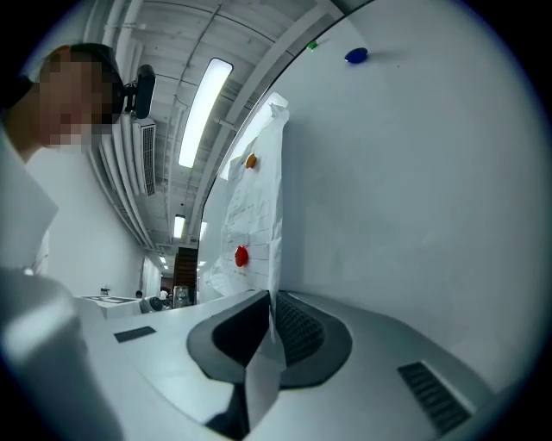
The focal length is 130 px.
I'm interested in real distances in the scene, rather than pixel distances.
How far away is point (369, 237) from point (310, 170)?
0.076m

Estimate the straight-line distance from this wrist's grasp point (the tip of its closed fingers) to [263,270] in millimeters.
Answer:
29

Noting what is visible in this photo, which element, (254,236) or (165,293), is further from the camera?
(165,293)

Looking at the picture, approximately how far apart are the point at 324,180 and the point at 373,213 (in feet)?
0.154

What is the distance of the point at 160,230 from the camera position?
111.30 inches

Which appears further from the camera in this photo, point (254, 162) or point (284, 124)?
point (254, 162)

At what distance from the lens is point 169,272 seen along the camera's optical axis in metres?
4.040

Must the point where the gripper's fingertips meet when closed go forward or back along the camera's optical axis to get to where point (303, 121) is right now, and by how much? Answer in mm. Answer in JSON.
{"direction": "forward", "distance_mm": 26}

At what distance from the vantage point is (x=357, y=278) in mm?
67

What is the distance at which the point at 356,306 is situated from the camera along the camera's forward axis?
3.03 inches

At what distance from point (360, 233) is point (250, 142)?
0.246 meters

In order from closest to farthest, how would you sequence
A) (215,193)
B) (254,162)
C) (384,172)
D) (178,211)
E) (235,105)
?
(384,172) → (254,162) → (215,193) → (235,105) → (178,211)

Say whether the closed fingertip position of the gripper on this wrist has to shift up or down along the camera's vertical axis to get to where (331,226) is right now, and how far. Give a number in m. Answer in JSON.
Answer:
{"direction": "up", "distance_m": 0.048}

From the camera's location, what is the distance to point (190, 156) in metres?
1.233

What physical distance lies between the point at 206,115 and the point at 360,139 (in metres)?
1.431

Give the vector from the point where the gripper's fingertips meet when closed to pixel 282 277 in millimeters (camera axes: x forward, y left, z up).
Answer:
(16, -13, -4)

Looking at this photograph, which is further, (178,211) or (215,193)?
(178,211)

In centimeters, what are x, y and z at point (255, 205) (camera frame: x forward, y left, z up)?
(16.5, 2.6, 1.9)

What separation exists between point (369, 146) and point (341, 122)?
0.041m

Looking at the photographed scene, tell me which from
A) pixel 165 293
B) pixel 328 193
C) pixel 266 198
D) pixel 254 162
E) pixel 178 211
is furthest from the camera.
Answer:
pixel 165 293

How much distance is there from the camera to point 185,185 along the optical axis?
6.185 feet

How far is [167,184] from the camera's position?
181.6cm

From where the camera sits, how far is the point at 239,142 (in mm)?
360

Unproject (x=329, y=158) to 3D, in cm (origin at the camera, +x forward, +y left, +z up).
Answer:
(9.8, -4.5, 5.1)

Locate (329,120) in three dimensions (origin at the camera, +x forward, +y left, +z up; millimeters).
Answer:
(102, -52, 97)

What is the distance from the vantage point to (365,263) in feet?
0.215

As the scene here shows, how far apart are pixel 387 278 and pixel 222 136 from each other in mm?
1692
